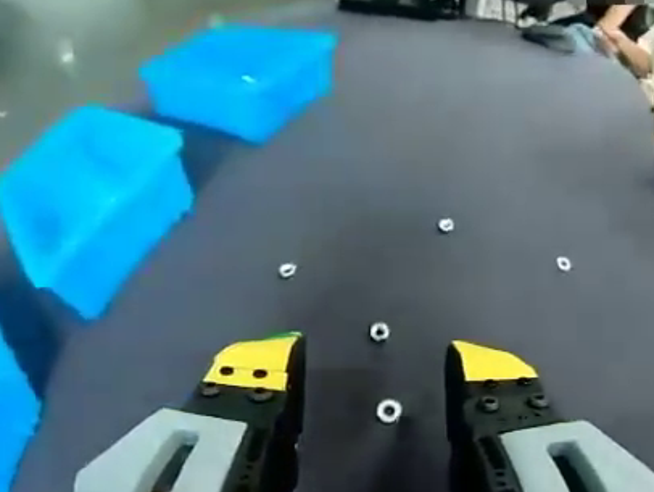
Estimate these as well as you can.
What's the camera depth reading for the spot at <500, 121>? Approximately 25.7 centimeters.
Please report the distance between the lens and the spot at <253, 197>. It's roughly 21.8 centimeters from the lens.
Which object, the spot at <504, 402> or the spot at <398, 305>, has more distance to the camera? The spot at <398, 305>, by depth.
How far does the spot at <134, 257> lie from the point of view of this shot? Depth: 18.6 centimeters.
